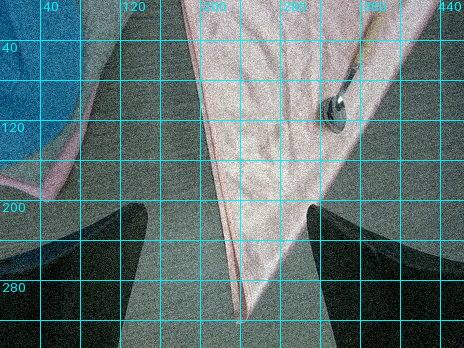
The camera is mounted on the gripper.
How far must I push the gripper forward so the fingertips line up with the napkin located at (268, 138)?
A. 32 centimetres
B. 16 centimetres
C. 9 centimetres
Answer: B
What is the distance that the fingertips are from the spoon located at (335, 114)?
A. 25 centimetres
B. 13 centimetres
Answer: A
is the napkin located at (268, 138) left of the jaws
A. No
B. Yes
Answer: A
